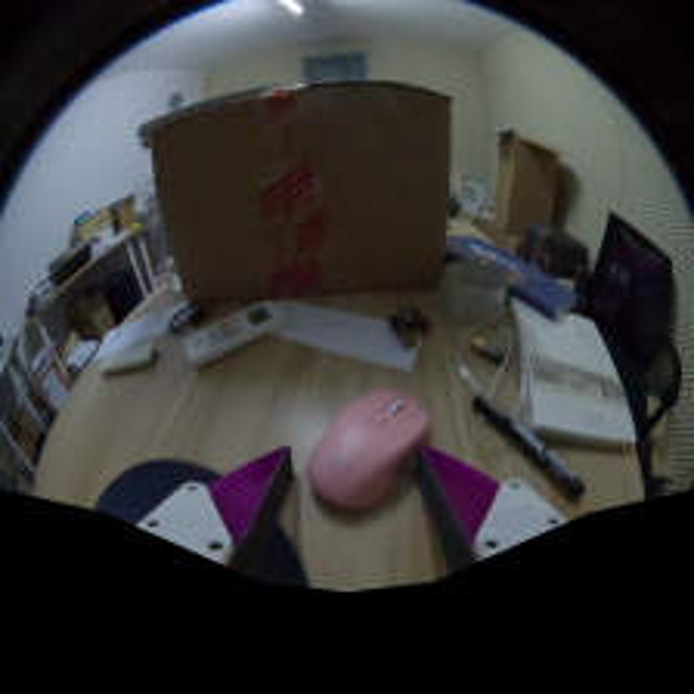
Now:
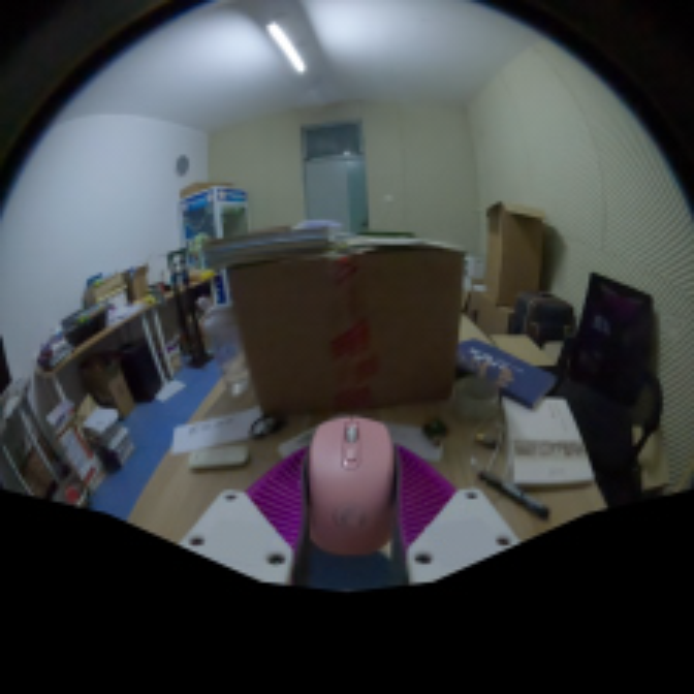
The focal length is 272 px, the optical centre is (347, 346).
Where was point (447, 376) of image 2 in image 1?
[433, 256]
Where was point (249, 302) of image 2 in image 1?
[168, 162]
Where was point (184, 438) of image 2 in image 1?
[110, 342]
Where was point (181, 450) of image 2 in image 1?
[102, 355]
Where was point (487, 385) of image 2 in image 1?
[491, 275]
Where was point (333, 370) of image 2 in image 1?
[265, 235]
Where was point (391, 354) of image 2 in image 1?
[347, 212]
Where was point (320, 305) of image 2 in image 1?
[246, 148]
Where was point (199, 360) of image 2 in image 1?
hidden
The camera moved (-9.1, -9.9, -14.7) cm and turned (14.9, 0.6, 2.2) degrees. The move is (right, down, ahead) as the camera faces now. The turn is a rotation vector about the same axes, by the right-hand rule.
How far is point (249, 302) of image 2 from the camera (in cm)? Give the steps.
Match in image 1: (168, 162)
Lens distortion: too large to triangulate
Estimated depth ≈ 44.2 cm
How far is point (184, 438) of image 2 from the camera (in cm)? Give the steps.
Match in image 1: (110, 342)
Lens distortion: too large to triangulate
Estimated depth ≈ 48.2 cm
